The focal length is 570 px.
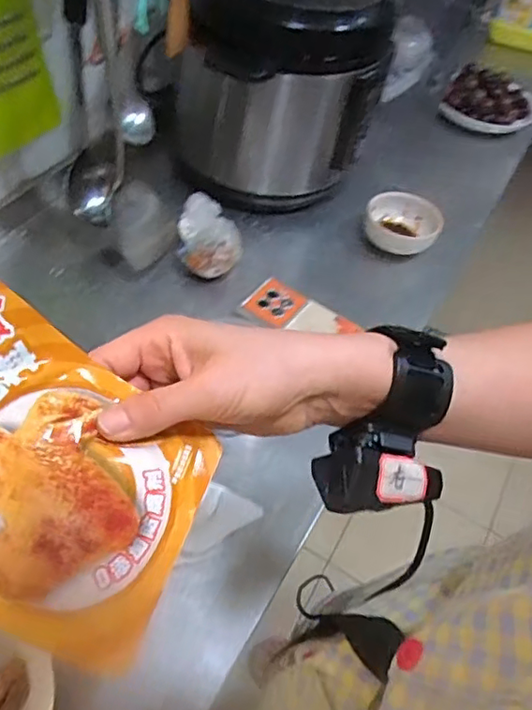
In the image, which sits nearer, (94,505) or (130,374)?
(94,505)

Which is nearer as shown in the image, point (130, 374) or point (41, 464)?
point (41, 464)

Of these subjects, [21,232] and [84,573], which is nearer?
[84,573]

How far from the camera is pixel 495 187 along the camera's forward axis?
122.4 centimetres

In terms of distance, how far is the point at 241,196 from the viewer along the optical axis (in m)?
0.781

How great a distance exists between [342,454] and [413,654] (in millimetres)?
96

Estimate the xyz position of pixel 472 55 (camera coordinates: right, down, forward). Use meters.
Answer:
(0.440, -0.644, 1.292)

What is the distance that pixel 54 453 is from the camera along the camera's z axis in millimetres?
231

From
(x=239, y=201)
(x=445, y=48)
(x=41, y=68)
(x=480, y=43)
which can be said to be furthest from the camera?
(x=480, y=43)

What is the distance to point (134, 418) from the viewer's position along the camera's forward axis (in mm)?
249

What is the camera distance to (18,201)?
71.7cm

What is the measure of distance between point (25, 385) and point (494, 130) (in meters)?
1.007

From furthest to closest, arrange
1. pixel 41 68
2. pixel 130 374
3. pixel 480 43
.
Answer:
pixel 480 43 → pixel 41 68 → pixel 130 374

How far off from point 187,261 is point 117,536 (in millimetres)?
491

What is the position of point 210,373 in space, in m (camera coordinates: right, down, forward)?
(-0.026, 0.009, 0.256)

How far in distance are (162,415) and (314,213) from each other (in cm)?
63.1

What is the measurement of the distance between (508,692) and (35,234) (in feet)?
2.247

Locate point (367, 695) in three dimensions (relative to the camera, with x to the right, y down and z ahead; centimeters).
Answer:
(5.8, 19.6, 33.7)

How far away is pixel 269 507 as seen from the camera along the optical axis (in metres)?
0.545

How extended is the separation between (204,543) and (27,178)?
50.0cm

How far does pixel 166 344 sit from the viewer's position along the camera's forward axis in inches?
10.50

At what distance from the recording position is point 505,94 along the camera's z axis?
102.6 centimetres

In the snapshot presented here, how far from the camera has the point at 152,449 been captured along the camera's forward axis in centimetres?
25.8
